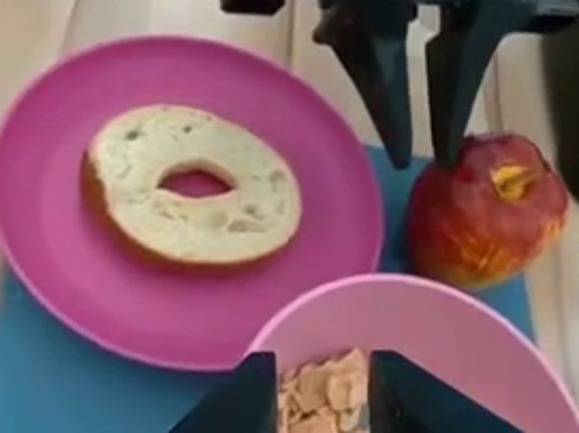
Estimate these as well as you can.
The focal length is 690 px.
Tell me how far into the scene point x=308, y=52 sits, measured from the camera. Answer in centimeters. approx. 46.1 cm
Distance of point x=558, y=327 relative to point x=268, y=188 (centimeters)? approx. 18.9 cm
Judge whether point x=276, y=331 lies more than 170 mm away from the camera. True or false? true
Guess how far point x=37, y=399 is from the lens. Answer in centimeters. approx. 29.1 cm
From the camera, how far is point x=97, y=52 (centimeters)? approx. 36.6 cm
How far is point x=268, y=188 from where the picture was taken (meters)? approx. 0.354 m
